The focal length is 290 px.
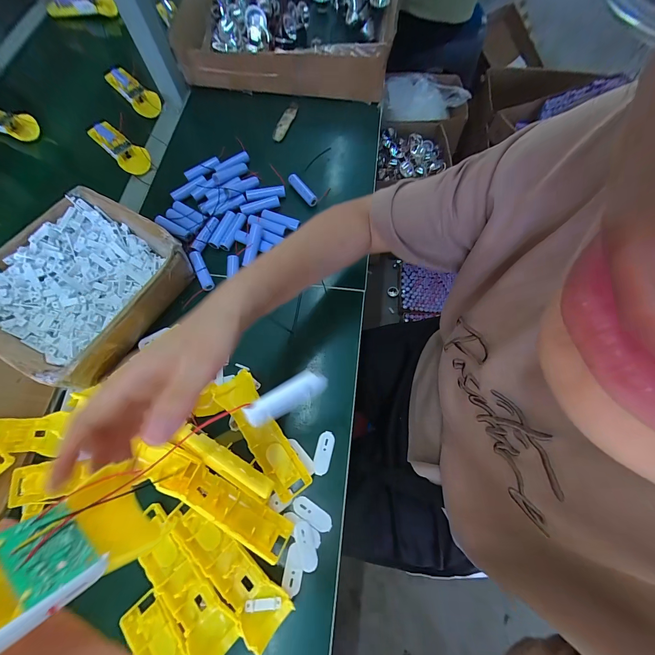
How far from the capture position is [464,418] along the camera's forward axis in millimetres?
332

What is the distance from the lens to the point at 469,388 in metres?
0.305

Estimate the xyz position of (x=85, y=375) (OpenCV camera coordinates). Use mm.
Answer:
(-294, 58, 355)

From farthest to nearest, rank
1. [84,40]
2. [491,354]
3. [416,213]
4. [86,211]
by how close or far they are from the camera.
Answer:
[84,40], [86,211], [416,213], [491,354]

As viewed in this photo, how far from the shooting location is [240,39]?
537 millimetres

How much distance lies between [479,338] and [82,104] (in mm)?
1121

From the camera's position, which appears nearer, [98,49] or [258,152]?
[258,152]

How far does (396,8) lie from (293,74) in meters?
0.331

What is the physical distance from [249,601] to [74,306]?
419 mm

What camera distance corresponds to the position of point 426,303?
3.834 feet

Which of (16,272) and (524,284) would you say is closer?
(524,284)

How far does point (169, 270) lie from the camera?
38.7cm

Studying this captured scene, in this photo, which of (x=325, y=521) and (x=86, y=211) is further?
(x=86, y=211)

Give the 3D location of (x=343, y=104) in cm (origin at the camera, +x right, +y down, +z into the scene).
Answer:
(3.2, -43.2, 56.7)

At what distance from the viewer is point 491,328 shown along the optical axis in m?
0.272

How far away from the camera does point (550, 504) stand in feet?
0.691

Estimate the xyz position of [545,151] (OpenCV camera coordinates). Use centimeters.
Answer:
(14.7, -11.9, 19.7)

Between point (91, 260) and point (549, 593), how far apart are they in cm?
60.3

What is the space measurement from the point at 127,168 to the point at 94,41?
47.3cm

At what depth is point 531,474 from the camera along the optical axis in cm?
23.0

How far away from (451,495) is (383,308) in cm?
104.2

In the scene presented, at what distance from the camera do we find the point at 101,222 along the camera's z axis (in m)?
0.425

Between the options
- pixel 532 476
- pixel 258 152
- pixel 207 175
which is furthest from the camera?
pixel 258 152
